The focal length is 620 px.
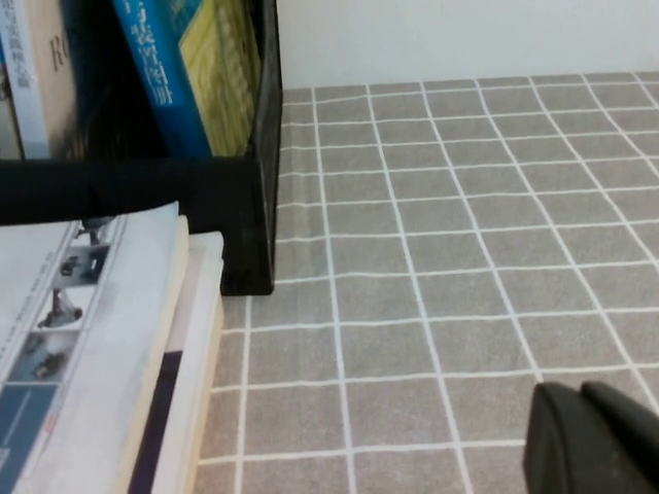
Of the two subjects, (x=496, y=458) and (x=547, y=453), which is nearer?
(x=547, y=453)

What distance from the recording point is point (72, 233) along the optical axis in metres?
0.306

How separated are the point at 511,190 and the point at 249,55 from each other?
0.236 m

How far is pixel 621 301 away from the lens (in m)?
0.358

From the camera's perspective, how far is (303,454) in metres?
0.282

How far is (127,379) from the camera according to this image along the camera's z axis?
242 mm

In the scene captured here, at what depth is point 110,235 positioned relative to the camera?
30.2cm

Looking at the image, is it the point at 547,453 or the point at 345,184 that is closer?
the point at 547,453

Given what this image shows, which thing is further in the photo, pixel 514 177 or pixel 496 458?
pixel 514 177

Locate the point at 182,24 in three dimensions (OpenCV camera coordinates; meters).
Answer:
(-0.081, -0.133, 0.353)

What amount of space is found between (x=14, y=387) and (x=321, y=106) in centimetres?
38.2

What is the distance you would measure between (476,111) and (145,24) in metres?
0.312

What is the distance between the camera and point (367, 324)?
345mm

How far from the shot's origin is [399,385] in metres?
0.312

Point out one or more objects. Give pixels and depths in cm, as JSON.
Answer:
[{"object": "cloth", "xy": [463, 206], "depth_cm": 43.3}, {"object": "stand", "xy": [252, 154], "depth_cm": 31.3}]

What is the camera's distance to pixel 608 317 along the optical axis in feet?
1.140

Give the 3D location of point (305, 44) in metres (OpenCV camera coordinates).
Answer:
(-0.020, -0.194, 0.562)

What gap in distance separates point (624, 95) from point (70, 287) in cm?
49.8
